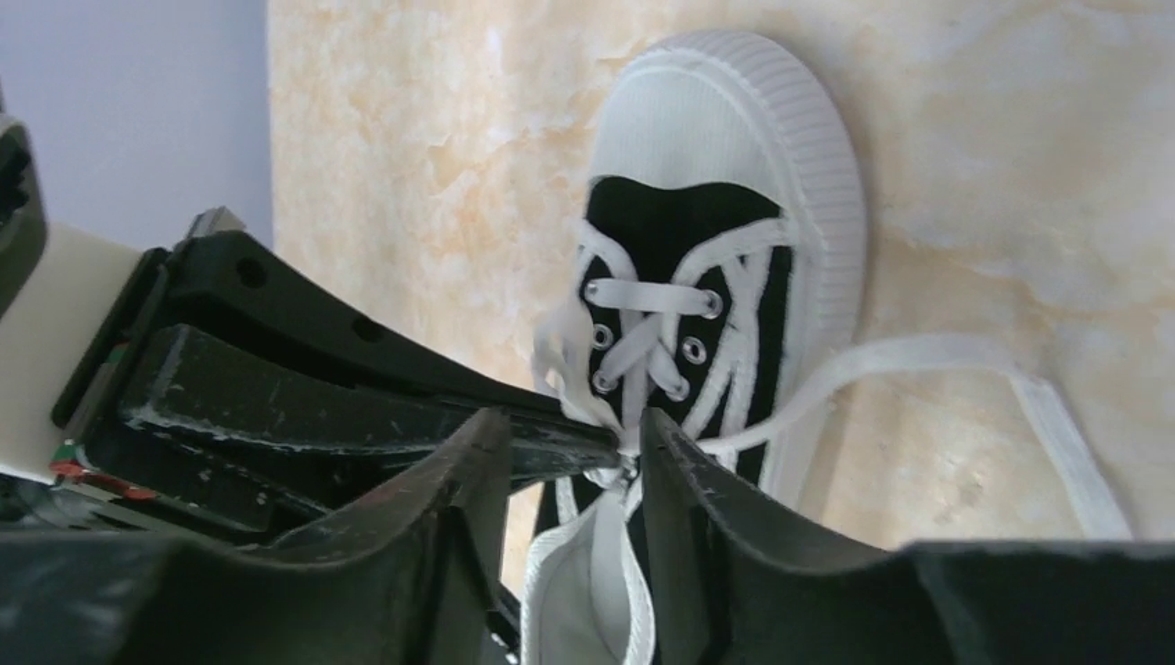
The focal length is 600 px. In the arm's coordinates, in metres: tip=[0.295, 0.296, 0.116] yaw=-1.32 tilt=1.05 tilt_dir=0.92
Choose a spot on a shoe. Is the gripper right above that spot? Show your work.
Shoe: pixel (699, 329)
Spot straight below the gripper: (702, 389)
Offset right in the picture ≈ -0.003 m
Offset up in the picture ≈ 0.018 m
Picture right, in the arm's axes = (cos(yaw), sin(yaw)) = (cos(-1.32), sin(-1.32)) = (0.248, -0.969)
Picture up, in the arm's axes = (-sin(yaw), cos(yaw)) = (0.969, 0.248)
Move = offset right × picture right + offset up × picture up = -0.003 × (0.248, -0.969) + 0.018 × (0.969, 0.248) = (0.017, 0.007) m
New position = tip + move = (0.295, 0.296) + (0.017, 0.007) = (0.312, 0.303) m
Distance to move = √(0.017² + 0.007²) = 0.018 m
Lined up (within 0.02 m)? 0.018 < 0.02, so yes
